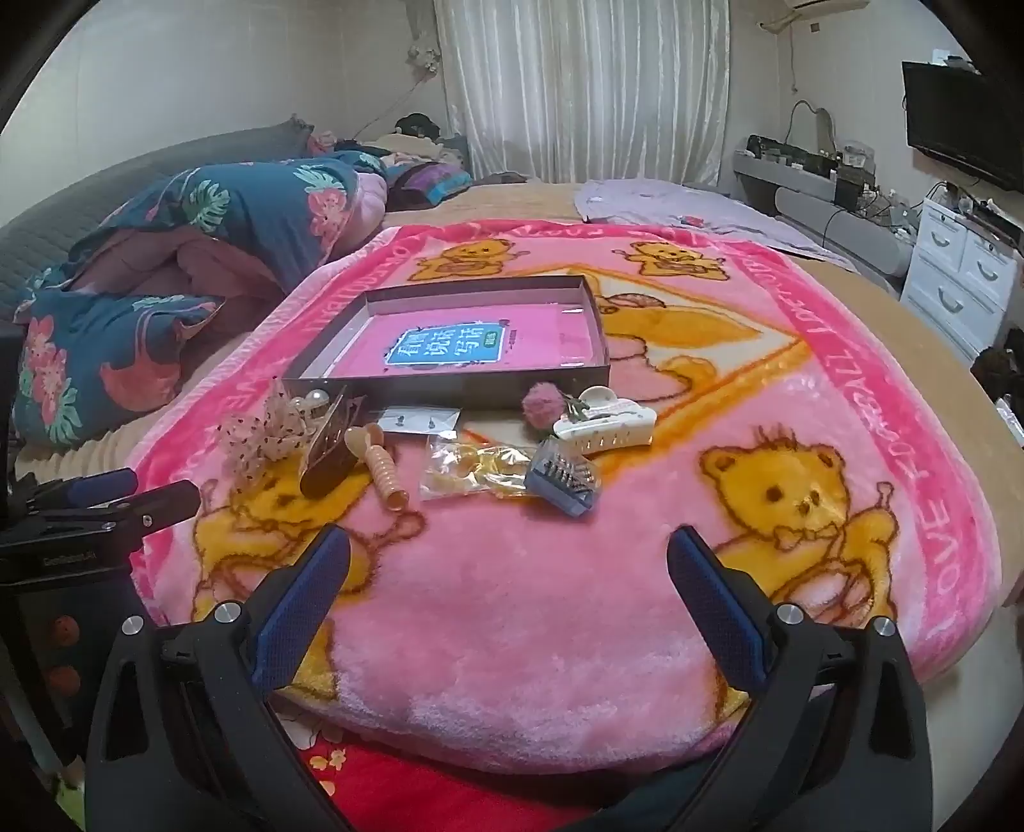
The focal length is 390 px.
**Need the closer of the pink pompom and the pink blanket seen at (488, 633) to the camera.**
The pink blanket.

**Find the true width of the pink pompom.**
3.0 centimetres.

